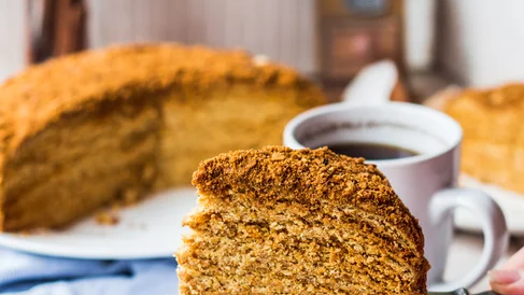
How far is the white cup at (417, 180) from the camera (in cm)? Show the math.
Endpoints: (315, 107), (484, 277)
Real span ≈ 12.0 cm
Span in the image = √((484 − 315)² + (277 − 107)²) = 240 px
Focal length ≈ 1060 px
Distance = focal length × real span ÷ span in the image = 1060 × 12.0 ÷ 240 = 53.0 cm
